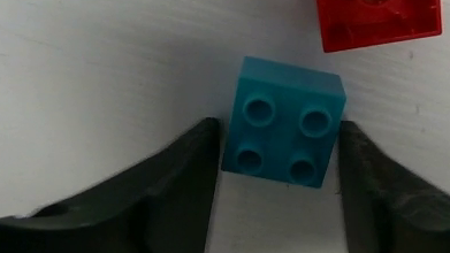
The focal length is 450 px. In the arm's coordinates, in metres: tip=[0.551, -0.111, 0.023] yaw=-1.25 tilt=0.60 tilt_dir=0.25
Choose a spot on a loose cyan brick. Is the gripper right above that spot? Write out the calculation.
Loose cyan brick: pixel (283, 115)
Spot straight below the gripper: (277, 129)
Gap right in the image ≈ 0.002 m
Gap up in the image ≈ 0.011 m
Image right, in the arm's axes = (cos(yaw), sin(yaw)) = (cos(-1.25), sin(-1.25)) = (0.315, -0.949)
Image up, in the arm's axes = (-sin(yaw), cos(yaw)) = (0.949, 0.315)
Move = gap right × image right + gap up × image up = 0.002 × (0.315, -0.949) + 0.011 × (0.949, 0.315) = (0.011, 0.002) m
Target = tip + move = (0.551, -0.111) + (0.011, 0.002) = (0.562, -0.109) m
Distance to move = √(0.011² + 0.002²) = 0.011 m
Lined up (within 0.02 m)? 0.011 < 0.02, so yes
